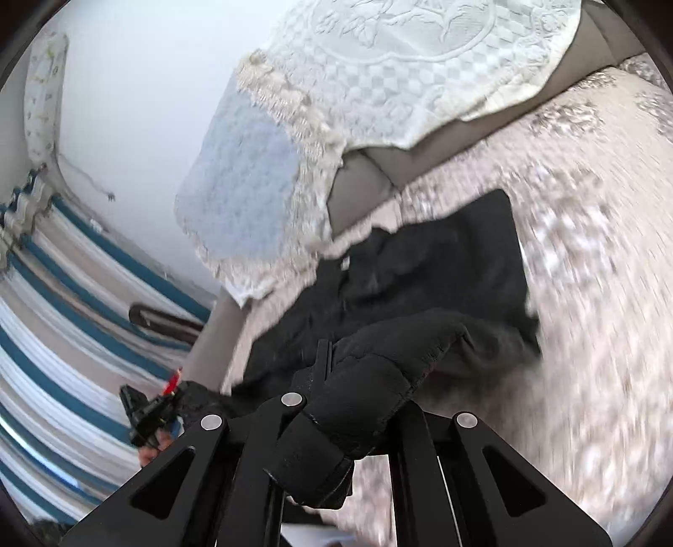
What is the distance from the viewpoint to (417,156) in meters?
0.471

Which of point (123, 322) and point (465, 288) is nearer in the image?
point (465, 288)

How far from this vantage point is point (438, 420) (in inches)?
2.86

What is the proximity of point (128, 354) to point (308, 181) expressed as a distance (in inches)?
57.60

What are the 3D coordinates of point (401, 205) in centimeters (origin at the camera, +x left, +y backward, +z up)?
(-14.4, -53.2, 16.4)

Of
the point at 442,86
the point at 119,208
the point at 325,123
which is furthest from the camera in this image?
the point at 119,208

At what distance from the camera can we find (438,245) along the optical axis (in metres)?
0.304

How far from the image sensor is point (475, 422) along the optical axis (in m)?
0.064

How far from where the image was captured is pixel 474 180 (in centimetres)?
36.3

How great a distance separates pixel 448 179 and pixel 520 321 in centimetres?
33.4

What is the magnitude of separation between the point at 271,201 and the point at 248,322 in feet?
1.506

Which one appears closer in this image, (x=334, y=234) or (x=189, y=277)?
(x=334, y=234)

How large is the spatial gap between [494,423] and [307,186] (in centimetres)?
57.6

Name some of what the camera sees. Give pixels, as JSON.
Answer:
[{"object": "striped bedding", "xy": [63, 316]}]

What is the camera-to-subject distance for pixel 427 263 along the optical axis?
0.313m

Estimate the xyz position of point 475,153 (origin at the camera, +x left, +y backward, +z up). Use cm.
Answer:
(-26.3, -39.0, 23.9)

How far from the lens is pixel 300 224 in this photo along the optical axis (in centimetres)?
64.3

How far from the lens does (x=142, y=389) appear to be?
1147mm
